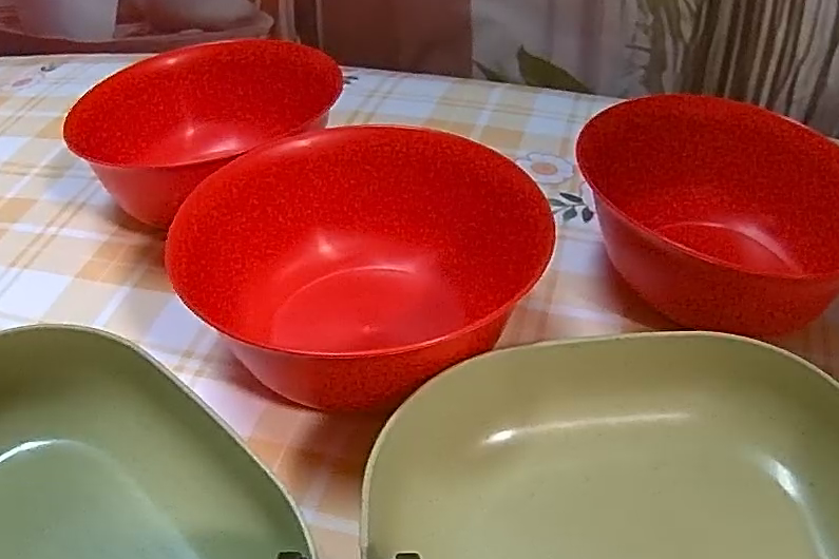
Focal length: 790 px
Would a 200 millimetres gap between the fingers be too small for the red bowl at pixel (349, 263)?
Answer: nope
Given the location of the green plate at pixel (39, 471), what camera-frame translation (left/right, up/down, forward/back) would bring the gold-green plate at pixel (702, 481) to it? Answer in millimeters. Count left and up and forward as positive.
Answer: 192, 4, -6
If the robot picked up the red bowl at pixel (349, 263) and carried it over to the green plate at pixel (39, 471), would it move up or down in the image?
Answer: down
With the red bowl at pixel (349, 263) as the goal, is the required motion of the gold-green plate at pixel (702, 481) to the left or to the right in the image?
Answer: left
